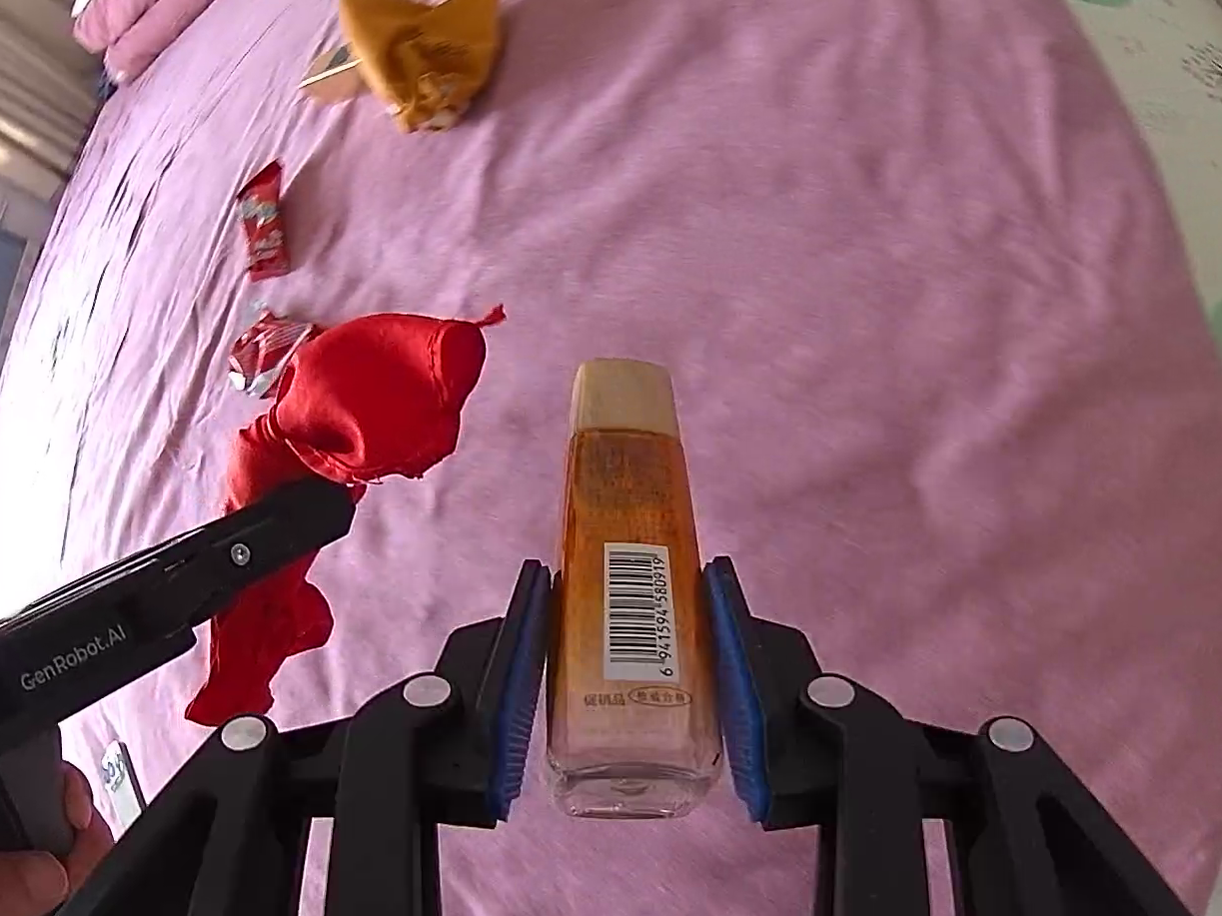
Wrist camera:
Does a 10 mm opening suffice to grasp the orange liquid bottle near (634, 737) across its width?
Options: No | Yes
No
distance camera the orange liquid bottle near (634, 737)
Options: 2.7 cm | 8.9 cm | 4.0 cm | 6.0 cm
8.9 cm
